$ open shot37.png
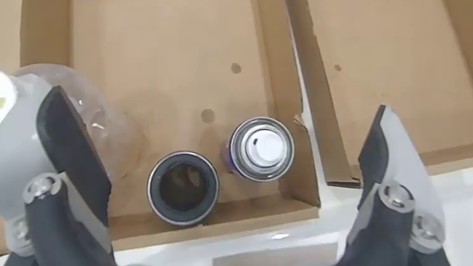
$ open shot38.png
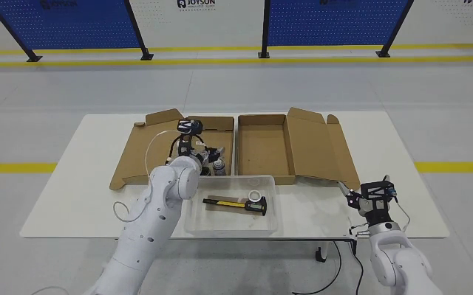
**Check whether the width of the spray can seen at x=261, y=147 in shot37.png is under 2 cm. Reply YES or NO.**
NO

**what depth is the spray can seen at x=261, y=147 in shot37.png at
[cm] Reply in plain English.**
18.4 cm from the camera.

